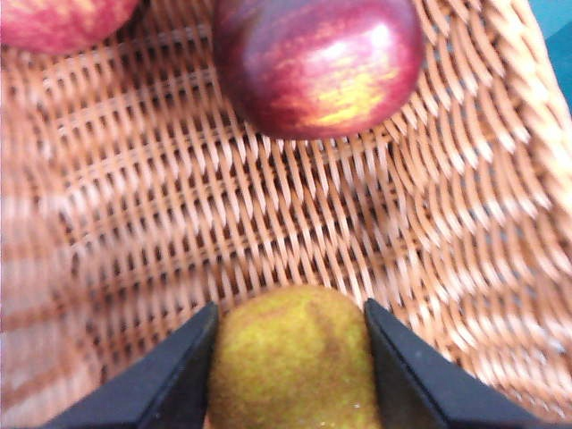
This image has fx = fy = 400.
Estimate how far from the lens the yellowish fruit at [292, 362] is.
0.096 m.
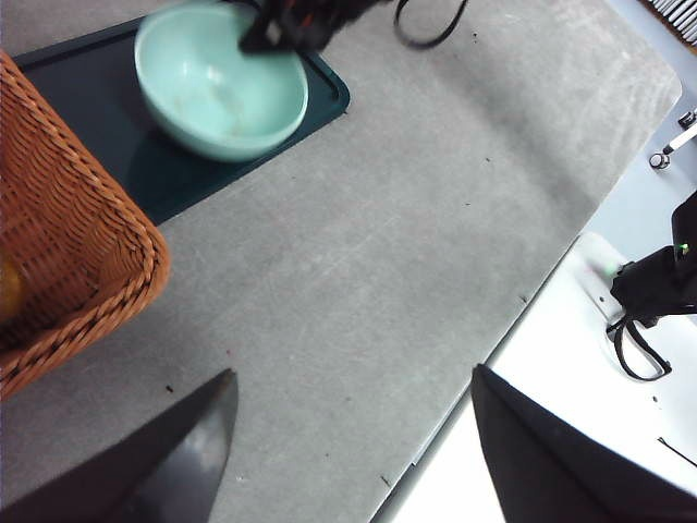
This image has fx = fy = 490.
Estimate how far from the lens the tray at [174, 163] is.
0.384 m.
